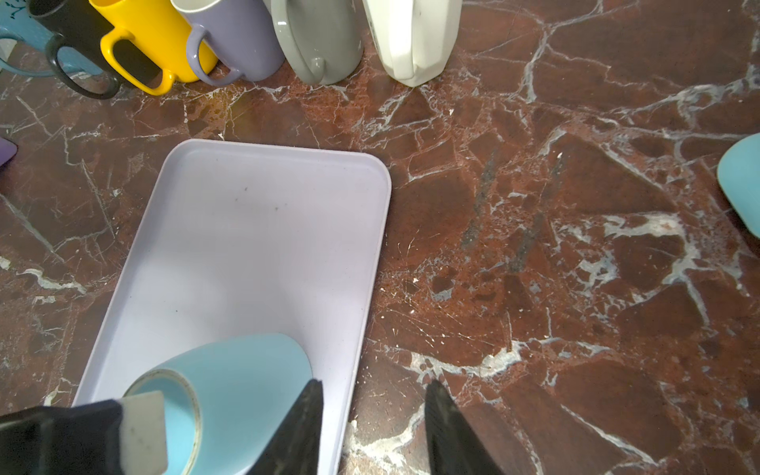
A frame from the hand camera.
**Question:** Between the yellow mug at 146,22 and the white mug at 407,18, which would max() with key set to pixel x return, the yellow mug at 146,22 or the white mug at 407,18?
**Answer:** The white mug.

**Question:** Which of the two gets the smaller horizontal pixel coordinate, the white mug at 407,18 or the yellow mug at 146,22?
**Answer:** The yellow mug.

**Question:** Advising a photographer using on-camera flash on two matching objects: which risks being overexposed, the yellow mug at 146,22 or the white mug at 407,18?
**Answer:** The white mug.

